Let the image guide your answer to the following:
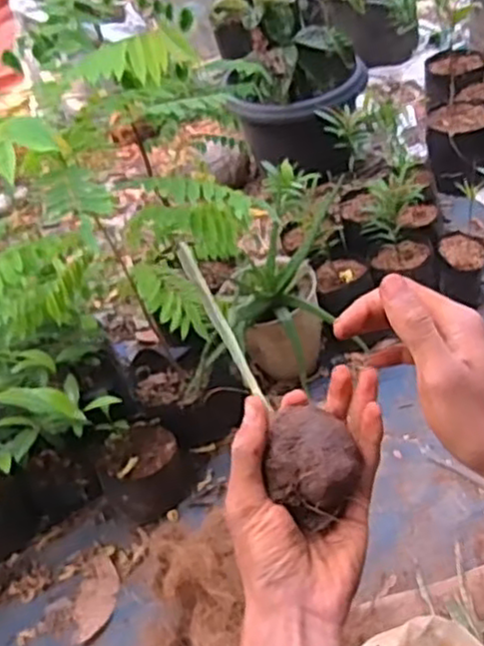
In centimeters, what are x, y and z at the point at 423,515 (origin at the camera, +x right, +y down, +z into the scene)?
(28.0, 29.7, 103.2)

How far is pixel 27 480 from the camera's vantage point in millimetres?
1215

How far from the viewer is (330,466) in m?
0.377

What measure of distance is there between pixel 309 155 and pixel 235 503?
4.254 ft

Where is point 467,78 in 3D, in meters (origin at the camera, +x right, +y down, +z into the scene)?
(0.579, -0.620, 1.772)

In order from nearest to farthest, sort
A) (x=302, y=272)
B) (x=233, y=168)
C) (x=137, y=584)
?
(x=137, y=584) < (x=302, y=272) < (x=233, y=168)

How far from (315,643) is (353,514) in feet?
0.245

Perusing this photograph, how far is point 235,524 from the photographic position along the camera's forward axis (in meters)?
0.390

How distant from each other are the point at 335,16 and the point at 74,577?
1.829 m

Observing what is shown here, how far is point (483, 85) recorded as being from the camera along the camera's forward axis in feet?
5.507

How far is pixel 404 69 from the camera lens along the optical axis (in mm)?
2179

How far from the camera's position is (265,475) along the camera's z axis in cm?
39.3

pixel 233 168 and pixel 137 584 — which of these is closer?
pixel 137 584

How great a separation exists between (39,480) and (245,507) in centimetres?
91.2

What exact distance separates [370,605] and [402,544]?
0.107 meters

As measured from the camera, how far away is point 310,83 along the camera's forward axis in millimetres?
1716

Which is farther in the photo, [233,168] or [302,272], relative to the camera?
[233,168]

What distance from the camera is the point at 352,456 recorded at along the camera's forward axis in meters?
0.383

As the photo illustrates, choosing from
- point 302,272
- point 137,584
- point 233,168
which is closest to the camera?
point 137,584

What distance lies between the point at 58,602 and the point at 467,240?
93.0 centimetres

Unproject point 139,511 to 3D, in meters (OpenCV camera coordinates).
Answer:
(-0.159, 0.303, 1.135)

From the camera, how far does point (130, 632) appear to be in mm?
1027

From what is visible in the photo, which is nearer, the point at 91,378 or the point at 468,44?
the point at 91,378
